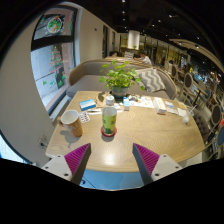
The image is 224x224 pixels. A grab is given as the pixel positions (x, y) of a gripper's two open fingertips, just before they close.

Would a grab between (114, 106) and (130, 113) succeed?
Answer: No

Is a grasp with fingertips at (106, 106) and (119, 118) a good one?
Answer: No

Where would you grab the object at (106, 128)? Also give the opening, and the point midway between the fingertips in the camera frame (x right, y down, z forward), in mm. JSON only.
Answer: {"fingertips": [[100, 104], [119, 104]], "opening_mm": 74, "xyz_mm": [-10, -27, 337]}

